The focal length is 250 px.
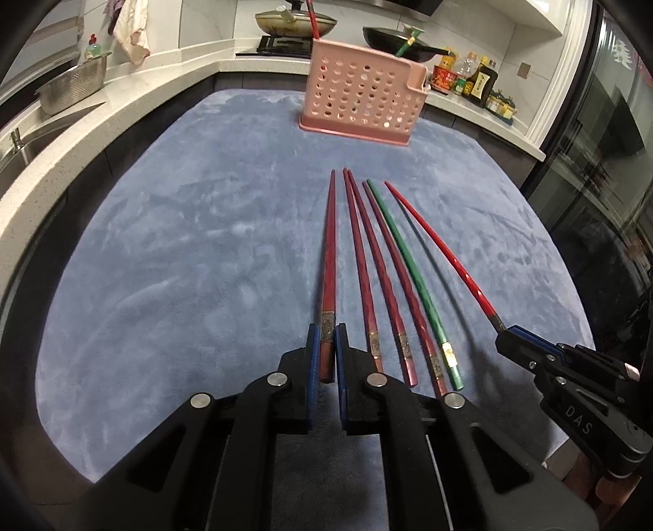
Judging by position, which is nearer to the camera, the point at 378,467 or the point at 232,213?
the point at 378,467

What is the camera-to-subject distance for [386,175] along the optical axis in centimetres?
30.5

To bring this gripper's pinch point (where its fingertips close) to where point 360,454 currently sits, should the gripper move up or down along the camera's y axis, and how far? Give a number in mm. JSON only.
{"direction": "down", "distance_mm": 82}

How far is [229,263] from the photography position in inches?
7.34

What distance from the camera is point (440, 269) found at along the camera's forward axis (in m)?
0.224

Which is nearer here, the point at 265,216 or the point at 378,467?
the point at 378,467

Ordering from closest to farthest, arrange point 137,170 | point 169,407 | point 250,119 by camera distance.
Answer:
point 169,407 < point 137,170 < point 250,119

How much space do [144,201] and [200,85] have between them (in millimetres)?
505

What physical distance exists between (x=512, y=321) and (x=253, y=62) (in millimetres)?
831

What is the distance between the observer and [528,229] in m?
0.322

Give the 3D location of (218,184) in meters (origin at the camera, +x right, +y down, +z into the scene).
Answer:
(-0.115, -0.085, 0.239)

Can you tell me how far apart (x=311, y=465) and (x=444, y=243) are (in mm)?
237

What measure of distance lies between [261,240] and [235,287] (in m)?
0.049

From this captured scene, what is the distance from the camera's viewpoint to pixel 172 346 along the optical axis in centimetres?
13.9

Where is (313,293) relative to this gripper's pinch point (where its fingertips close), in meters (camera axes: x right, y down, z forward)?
(-0.010, -0.014, 0.055)

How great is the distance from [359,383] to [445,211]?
270 mm

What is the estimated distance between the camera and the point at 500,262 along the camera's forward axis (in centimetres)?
25.1

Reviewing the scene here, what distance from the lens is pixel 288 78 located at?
59.2 centimetres

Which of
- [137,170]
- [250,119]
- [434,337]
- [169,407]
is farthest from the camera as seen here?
[250,119]

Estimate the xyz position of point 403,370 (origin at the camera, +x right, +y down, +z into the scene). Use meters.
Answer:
(0.054, 0.074, 0.159)

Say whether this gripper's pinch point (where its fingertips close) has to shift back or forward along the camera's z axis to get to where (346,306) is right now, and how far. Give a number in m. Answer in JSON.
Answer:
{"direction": "forward", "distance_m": 0.054}

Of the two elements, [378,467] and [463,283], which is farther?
[463,283]

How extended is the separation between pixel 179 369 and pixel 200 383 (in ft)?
0.057

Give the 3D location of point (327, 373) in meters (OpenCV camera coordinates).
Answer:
(0.000, 0.053, 0.115)

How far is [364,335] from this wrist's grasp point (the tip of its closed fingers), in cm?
5.3

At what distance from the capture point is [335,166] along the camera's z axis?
29.4 centimetres

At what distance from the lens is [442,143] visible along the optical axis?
43.7cm
